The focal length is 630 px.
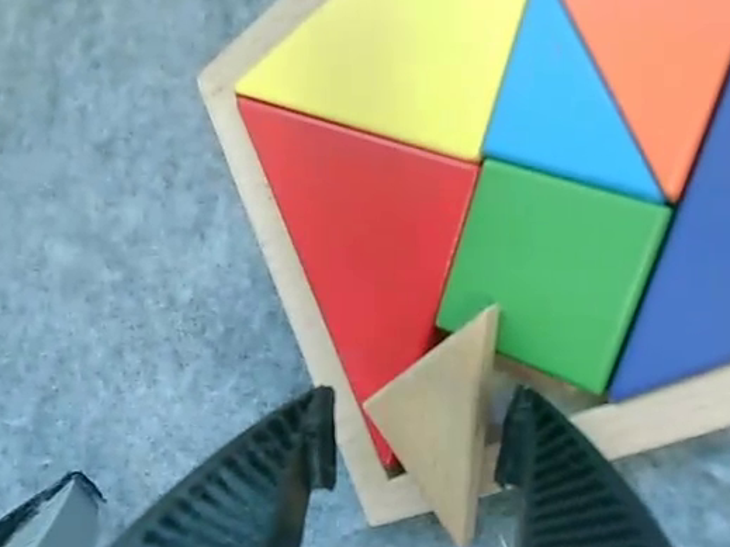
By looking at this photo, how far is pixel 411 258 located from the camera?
0.132m

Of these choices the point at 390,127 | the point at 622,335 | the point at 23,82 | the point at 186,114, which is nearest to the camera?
the point at 622,335

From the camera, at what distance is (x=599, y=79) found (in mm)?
110

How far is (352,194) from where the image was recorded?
140mm

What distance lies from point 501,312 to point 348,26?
2.77 inches

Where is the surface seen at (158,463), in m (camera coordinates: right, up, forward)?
(-0.063, -0.058, 0.195)

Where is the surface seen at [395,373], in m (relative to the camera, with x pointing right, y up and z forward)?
(0.007, -0.022, 0.136)

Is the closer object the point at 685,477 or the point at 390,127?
the point at 685,477

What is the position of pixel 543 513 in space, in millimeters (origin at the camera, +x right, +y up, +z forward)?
(25, -34, 89)

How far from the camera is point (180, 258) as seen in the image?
186mm

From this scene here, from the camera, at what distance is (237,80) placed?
0.518 feet

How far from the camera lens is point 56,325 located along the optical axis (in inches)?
8.71

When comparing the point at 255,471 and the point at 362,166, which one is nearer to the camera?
the point at 255,471

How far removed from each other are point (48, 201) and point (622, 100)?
7.45 inches

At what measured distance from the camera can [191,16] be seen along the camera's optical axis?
0.588 feet

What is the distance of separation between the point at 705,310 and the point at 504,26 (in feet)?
0.205

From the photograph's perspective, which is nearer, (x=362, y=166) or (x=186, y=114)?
(x=362, y=166)

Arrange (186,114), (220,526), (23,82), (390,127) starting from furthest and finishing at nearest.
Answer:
1. (23,82)
2. (186,114)
3. (390,127)
4. (220,526)

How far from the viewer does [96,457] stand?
21.2 centimetres

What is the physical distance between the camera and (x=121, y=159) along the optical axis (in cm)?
19.9

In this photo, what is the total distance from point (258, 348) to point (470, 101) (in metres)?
0.087

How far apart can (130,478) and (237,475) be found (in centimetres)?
12.3

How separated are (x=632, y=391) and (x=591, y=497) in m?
0.025
